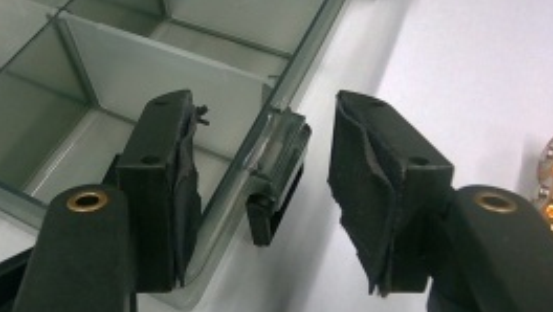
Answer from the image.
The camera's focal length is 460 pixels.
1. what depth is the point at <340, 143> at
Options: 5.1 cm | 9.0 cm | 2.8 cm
9.0 cm
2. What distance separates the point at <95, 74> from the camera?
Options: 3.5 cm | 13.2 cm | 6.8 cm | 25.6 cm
13.2 cm
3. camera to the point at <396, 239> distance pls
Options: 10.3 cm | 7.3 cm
7.3 cm
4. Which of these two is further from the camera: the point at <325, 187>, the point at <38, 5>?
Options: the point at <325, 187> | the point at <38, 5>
the point at <325, 187>
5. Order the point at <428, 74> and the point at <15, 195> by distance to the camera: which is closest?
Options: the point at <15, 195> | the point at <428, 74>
the point at <15, 195>
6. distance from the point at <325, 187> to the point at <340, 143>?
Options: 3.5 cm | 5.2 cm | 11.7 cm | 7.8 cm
5.2 cm
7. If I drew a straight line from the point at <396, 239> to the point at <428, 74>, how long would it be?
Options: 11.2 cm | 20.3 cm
11.2 cm
